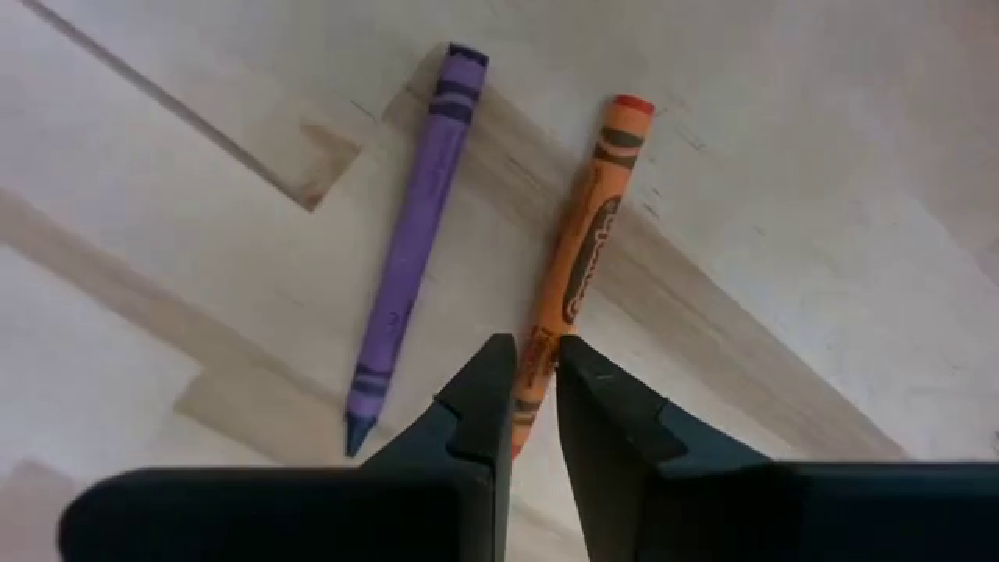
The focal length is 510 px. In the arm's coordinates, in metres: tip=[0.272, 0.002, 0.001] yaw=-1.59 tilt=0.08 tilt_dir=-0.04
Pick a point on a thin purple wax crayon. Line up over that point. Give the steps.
Thin purple wax crayon: pixel (409, 256)
Spot straight below the gripper: (544, 359)
Offset right in the image ~ -0.028 m
Offset up in the image ~ 0.022 m
Image right, in the arm's axes = (cos(yaw), sin(yaw)) = (cos(-1.59), sin(-1.59)) = (-0.019, -1.000)
Image up, in the arm's axes = (-sin(yaw), cos(yaw)) = (1.000, -0.019)
Move = offset right * image right + offset up * image up = -0.028 * (-0.019, -1.000) + 0.022 * (1.000, -0.019) = (0.023, 0.028) m
Goal = tip + move = (0.272, 0.002) + (0.023, 0.028) = (0.295, 0.030) m
Distance to move = sqrt(0.023**2 + 0.028**2) = 0.036 m
Lined up to begin with (within 0.02 m)? 0.036 >= 0.02, so no
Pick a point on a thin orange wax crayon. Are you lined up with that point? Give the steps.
Thin orange wax crayon: pixel (581, 255)
Spot straight below the gripper: (544, 359)
Offset right in the image ~ 0.008 m
Offset up in the image ~ 0.023 m
Image right, in the arm's axes = (cos(yaw), sin(yaw)) = (cos(-1.59), sin(-1.59)) = (-0.019, -1.000)
Image up, in the arm's axes = (-sin(yaw), cos(yaw)) = (1.000, -0.019)
Move = offset right * image right + offset up * image up = 0.008 * (-0.019, -1.000) + 0.023 * (1.000, -0.019) = (0.023, -0.008) m
Goal = tip + move = (0.272, 0.002) + (0.023, -0.008) = (0.295, -0.006) m
Distance to move = sqrt(0.023**2 + (-0.008)**2) = 0.024 m
Lined up (within 0.02 m)? 0.024 >= 0.02, so no
